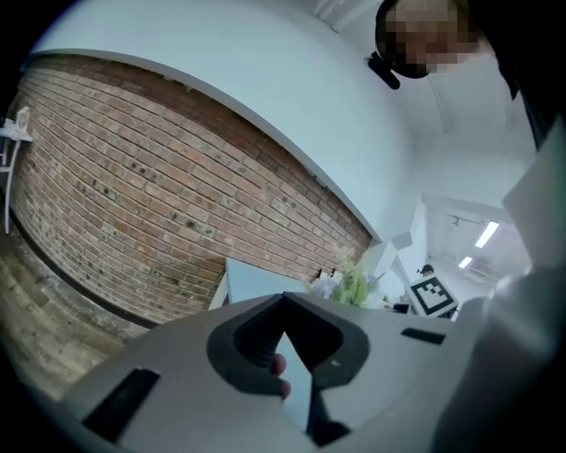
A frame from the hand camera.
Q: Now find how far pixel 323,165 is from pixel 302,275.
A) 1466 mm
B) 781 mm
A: B
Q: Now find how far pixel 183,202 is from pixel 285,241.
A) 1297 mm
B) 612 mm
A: B
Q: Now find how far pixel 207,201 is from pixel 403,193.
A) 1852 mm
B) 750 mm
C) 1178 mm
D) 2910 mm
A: A
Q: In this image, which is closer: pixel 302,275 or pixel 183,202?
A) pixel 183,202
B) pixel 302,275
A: A
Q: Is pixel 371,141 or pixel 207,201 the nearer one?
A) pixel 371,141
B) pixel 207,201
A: B
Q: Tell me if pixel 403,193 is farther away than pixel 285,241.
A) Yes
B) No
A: A
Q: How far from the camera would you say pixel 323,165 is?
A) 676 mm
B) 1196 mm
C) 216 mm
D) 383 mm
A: A
